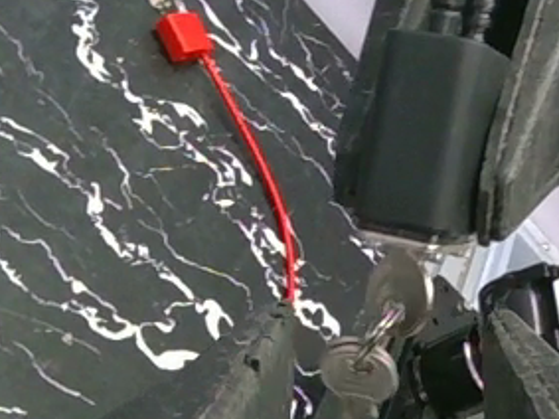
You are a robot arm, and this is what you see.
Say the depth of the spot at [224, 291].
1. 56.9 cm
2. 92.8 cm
1.

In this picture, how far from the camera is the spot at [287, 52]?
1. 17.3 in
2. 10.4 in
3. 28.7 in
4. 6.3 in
3.

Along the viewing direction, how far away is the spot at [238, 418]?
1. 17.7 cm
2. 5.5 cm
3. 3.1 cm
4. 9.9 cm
4.

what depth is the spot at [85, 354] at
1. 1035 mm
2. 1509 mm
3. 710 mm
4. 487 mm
4.

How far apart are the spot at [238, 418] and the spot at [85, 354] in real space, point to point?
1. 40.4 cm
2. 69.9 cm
1.

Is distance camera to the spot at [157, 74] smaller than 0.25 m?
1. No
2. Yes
1.

